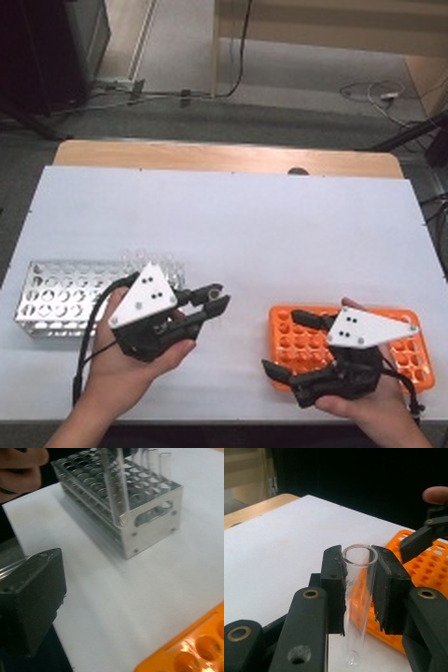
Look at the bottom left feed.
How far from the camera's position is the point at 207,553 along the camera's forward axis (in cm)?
26.7

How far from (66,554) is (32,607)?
0.819 feet

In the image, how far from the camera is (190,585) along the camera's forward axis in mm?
238

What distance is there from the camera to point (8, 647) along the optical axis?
0.237 ft

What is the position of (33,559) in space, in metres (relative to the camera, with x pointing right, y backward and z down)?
(-0.032, -0.088, 0.000)

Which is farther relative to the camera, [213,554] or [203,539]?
[203,539]

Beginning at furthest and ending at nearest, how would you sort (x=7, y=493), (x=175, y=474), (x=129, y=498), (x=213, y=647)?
(x=175, y=474)
(x=129, y=498)
(x=7, y=493)
(x=213, y=647)

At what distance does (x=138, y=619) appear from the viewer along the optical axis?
22.4 centimetres

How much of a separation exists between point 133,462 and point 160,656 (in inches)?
11.54

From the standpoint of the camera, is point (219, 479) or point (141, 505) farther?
point (219, 479)

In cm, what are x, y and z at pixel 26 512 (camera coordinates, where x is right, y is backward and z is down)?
(-16.8, -42.3, -9.6)

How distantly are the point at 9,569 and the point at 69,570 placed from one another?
1.12 meters

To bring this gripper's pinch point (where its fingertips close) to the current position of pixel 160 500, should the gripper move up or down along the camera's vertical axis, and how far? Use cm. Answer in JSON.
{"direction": "up", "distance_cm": 8.5}

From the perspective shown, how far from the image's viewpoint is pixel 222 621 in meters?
0.15

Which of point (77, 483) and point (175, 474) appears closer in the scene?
point (77, 483)

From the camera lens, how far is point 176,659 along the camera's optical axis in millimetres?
145

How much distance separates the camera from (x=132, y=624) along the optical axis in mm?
221

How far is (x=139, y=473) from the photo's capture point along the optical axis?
301mm

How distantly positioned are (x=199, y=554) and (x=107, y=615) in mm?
149

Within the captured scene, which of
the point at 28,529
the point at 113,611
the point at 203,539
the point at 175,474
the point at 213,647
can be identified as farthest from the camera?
the point at 175,474

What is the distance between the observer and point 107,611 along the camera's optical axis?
238mm

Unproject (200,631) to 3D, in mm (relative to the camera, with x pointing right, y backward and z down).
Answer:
(70, -153, 57)

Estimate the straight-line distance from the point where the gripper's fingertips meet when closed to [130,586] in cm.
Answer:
14.7

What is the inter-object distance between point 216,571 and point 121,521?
0.14m

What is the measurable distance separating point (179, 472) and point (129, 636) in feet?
1.22

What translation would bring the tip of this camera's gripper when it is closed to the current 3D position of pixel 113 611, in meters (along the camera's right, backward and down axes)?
(-0.020, -0.126, 0.052)

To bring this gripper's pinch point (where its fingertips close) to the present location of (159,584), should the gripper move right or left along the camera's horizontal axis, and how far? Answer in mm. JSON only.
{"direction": "right", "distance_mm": 39}
